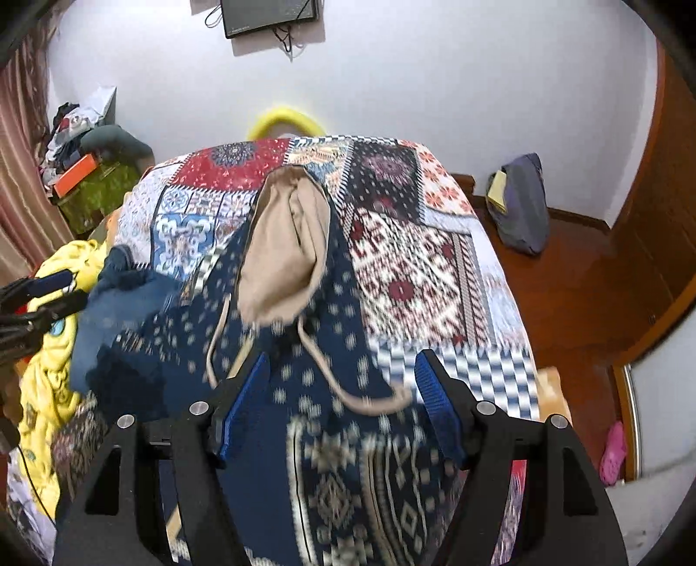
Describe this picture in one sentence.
A dark blue patterned hooded top is laid out on a bed with a patchwork cover, with black gripper fingers in front and clothes piled to the left.
How far off is the patchwork bedspread at (418, 261) from the hoodie at (331, 375)? Measure in cm.
23.0
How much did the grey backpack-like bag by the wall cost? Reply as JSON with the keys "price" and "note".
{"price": null, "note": "The photo doesn't show what the bag cost."}
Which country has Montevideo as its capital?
Uruguay
How far back from the lens is the hoodie at (331, 375)? Measure in cm.
22.3
Do you think point (481, 204) or point (218, 174) is closer to the camera?
point (218, 174)
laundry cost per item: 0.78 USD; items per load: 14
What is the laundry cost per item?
The laundry cost per item is 0.78 USD.
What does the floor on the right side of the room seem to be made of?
The floor seems to be made of reddish-brown wood.
How far away does the patchwork bedspread at (418, 261) sit from the point where this was shot? Measure in cm.
38.1
